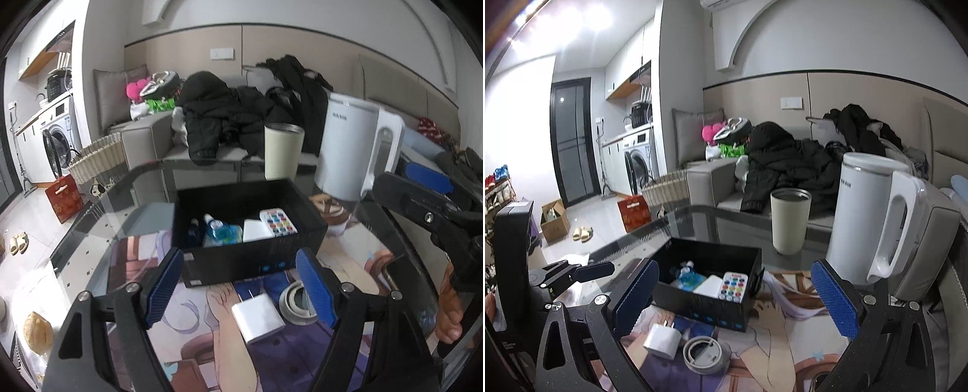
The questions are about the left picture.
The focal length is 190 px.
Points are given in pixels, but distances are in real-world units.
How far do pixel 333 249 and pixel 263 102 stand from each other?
31.06 inches

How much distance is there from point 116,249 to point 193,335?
0.19 meters

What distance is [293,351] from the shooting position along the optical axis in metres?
0.14

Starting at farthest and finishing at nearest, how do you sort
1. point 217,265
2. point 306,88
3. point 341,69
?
point 341,69
point 306,88
point 217,265

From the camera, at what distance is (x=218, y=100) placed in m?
0.92

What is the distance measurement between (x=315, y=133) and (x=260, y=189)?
61.9 cm

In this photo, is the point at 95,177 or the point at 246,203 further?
the point at 95,177

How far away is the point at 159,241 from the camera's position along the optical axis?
269 mm

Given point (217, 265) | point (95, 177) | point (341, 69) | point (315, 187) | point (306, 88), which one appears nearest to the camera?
point (217, 265)

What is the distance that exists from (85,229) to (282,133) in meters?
0.45

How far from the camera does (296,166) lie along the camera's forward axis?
1.266 ft

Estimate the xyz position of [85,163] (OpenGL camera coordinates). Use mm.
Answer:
(-857, 208, -744)

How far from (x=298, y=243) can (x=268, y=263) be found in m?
0.04

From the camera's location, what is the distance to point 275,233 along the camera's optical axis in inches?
9.55

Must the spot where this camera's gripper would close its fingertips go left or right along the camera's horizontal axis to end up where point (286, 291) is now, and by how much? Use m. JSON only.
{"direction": "right", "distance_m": 0.053}

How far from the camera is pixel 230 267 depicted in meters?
0.20

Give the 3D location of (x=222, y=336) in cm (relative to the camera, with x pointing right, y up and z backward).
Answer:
(-1.9, -14.4, -15.7)

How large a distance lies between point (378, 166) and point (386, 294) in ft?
2.42

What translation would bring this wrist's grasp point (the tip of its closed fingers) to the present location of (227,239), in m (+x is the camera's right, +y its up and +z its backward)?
(-0.017, -0.017, -0.115)

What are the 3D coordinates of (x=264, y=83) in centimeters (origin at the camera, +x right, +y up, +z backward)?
(14.1, 66.8, -89.8)

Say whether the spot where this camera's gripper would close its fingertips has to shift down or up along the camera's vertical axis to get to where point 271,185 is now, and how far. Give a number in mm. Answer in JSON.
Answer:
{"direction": "up", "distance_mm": 59}

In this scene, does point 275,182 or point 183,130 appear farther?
point 183,130

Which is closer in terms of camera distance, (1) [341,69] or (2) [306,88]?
(2) [306,88]

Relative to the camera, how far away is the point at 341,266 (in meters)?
0.23

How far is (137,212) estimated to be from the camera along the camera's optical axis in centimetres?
33.9

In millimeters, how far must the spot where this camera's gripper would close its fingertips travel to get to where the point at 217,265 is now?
71

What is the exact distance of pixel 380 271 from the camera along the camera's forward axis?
208 millimetres
